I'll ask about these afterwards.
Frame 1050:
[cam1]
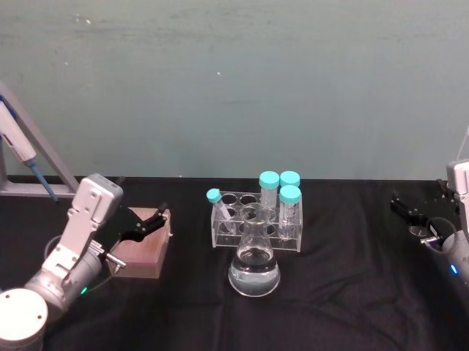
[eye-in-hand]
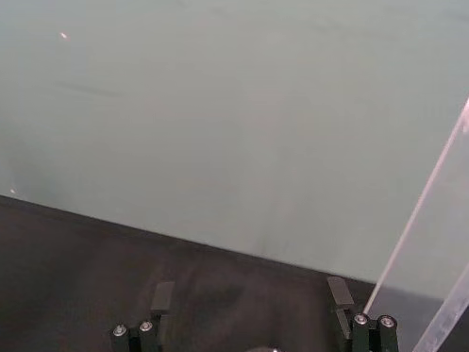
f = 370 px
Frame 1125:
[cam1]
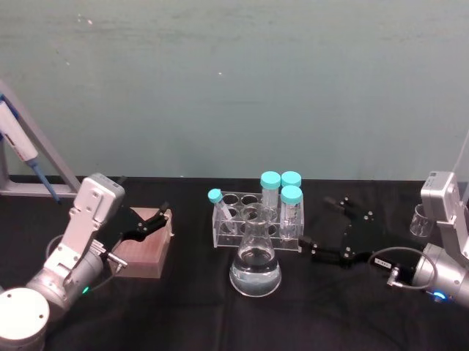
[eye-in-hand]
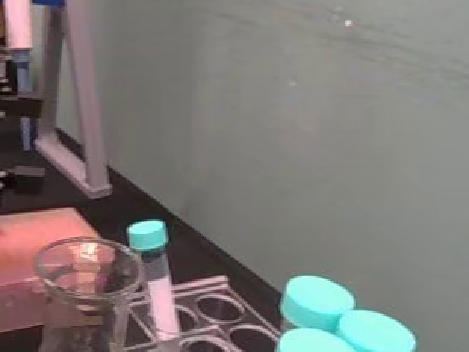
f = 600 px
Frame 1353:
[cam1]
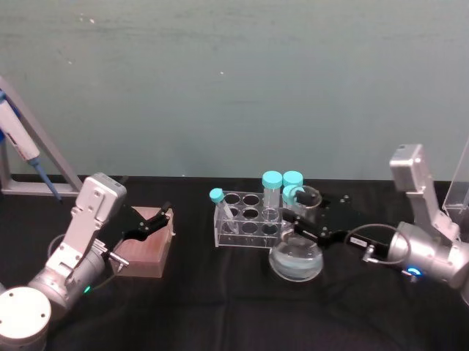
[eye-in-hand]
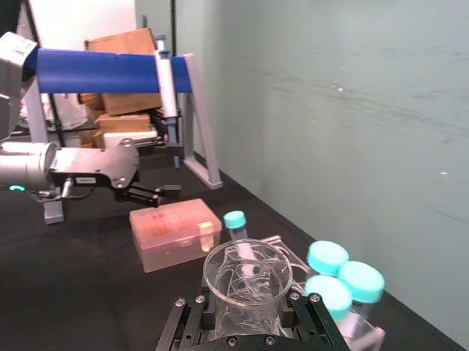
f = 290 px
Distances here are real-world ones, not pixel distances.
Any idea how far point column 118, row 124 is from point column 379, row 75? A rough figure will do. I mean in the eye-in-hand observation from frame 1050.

Roughly 18 inches.

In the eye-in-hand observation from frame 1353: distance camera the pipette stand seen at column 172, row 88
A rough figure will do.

Somewhere near 21 inches.

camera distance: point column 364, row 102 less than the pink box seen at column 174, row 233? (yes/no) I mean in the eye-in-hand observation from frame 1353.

no

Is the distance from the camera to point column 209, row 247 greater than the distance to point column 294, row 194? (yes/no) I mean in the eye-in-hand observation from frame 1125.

no

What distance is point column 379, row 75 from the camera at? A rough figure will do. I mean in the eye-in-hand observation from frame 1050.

The camera is 23 inches from point column 379, row 75.

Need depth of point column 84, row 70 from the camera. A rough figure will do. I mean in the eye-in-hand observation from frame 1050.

Maybe 25 inches.

